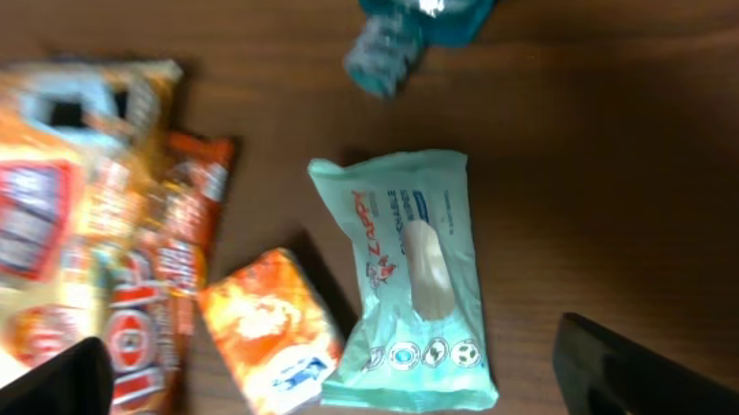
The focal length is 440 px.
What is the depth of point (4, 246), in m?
0.231
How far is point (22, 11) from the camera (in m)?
0.328
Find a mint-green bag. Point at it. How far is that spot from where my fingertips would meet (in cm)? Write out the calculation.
Where the fingertips would meet: at (317, 366), depth ≈ 9.5 cm
Mint-green bag: at (414, 363), depth ≈ 19.0 cm
Forward = object depth - fingertip depth = 19.0 - 9.5 = 9.5 cm
Right of the fingertips ≈ 4.1 cm
Down from the fingertips ≈ 3.4 cm
Straight-line distance = sqrt(forward^2 + right^2 + down^2) = sqrt(9.5^2 + 4.1^2 + 3.4^2) = 10.9 cm
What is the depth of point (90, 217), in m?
0.248
